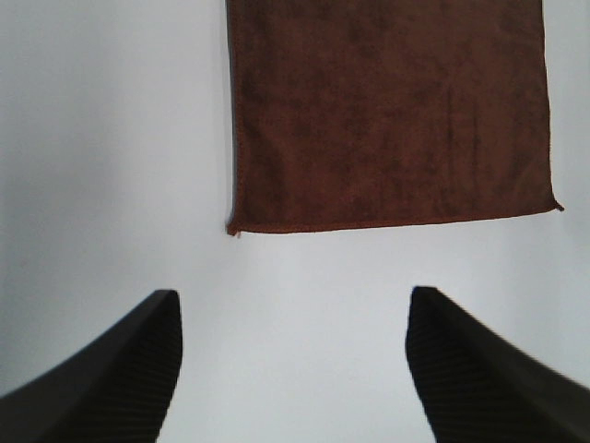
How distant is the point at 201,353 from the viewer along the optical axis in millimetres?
242

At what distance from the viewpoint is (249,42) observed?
26.4 cm

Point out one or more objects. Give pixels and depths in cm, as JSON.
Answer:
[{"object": "towel", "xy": [387, 111], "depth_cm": 32.2}]

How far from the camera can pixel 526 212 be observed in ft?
1.363

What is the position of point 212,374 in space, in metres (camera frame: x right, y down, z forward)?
(-0.043, 0.093, 0.246)

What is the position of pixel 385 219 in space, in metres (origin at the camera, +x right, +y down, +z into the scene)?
(0.065, 0.013, 0.319)

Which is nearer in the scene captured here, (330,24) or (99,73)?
(99,73)

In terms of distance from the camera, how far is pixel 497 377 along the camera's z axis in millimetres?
77

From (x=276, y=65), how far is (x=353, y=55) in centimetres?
6.3

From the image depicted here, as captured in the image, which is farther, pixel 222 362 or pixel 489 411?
pixel 222 362

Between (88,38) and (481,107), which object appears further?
(481,107)

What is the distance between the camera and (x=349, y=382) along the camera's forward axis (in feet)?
0.978

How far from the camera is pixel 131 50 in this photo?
228 mm

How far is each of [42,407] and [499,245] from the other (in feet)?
1.277

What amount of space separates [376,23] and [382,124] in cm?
7.0

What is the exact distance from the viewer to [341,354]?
295 millimetres

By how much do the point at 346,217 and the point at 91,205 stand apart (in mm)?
155

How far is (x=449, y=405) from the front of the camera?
0.315ft
